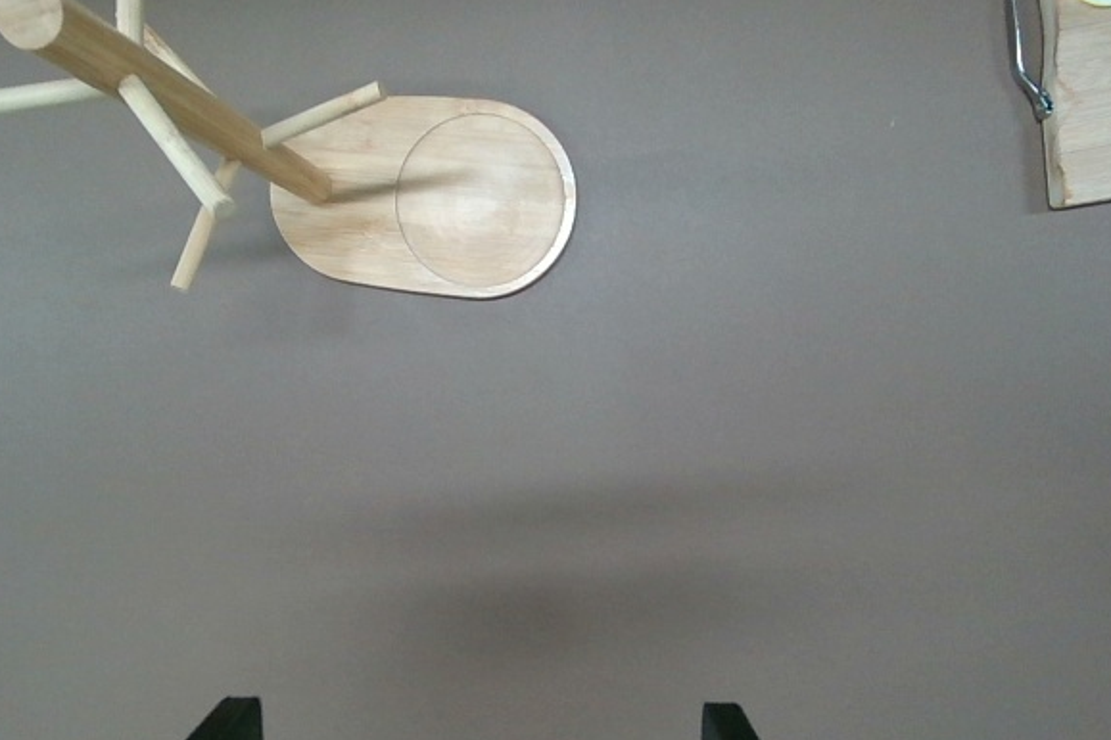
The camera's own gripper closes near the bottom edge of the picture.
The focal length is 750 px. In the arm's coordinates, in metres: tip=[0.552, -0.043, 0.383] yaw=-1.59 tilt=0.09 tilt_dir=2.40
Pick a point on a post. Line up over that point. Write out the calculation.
Post: at (41, 22)
Where the gripper would land: (548, 438)
Error right in the picture ≈ -0.156 m
Error up in the picture ≈ 0.188 m
Picture right, in the arm's axes = (cos(yaw), sin(yaw)) = (cos(-1.59), sin(-1.59)) = (-0.019, -1.000)
Picture up, in the arm's axes = (-sin(yaw), cos(yaw)) = (1.000, -0.019)
Move = error right × picture right + error up × picture up = -0.156 × (-0.019, -1.000) + 0.188 × (1.000, -0.019) = (0.191, 0.152) m
New position = tip + move = (0.552, -0.043) + (0.191, 0.152) = (0.743, 0.109) m
Distance to move = √(0.191² + 0.152²) = 0.244 m
Lined up already (within 0.02 m)? 0.244 ≥ 0.02, so no
